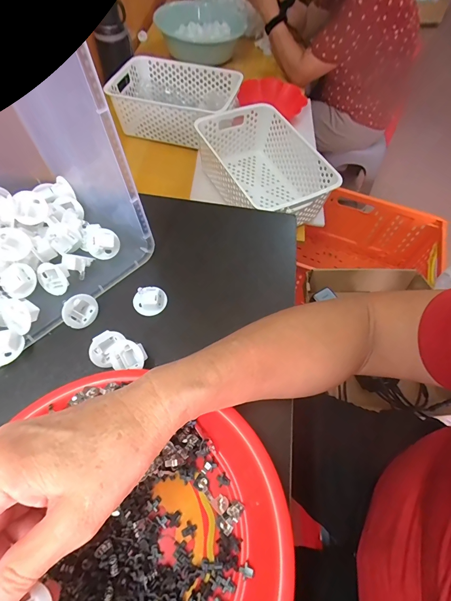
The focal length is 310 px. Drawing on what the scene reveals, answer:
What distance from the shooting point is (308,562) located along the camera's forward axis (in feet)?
1.368

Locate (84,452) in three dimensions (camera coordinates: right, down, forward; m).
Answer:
(-0.071, 0.076, 0.158)

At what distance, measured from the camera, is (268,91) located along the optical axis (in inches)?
37.60

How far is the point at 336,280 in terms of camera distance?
77.5 cm

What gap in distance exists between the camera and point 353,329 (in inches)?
10.51

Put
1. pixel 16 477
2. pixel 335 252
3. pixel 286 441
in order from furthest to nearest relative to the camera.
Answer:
pixel 335 252 → pixel 286 441 → pixel 16 477

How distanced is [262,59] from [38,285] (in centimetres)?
127.8

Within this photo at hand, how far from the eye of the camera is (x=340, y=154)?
129.6cm

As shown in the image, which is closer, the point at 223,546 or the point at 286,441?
the point at 223,546

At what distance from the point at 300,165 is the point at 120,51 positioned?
2.061ft

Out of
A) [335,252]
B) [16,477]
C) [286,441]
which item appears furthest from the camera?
[335,252]

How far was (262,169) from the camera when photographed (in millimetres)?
805

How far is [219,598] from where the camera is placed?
0.209 meters

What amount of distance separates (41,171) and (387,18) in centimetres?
103.1

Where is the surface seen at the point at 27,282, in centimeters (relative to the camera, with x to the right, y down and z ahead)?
(-18.8, -1.7, 29.8)

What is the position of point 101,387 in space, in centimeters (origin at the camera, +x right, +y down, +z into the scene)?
(-10.1, 7.0, 25.4)

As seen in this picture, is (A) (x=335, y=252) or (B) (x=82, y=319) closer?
(B) (x=82, y=319)

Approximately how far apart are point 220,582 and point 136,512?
0.240 feet

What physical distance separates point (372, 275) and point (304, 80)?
2.410 ft

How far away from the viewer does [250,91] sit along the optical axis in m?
0.981

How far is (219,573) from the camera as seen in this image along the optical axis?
0.707 ft

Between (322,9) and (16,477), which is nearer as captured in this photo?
(16,477)

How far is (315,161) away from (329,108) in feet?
1.979
